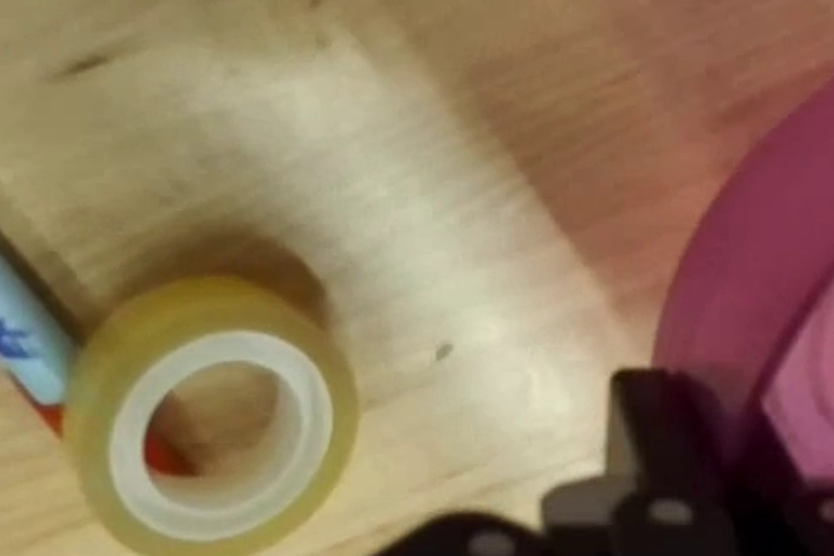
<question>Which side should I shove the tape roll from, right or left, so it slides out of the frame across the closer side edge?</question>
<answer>Right</answer>
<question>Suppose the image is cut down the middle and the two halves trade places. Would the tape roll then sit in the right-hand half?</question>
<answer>Yes</answer>
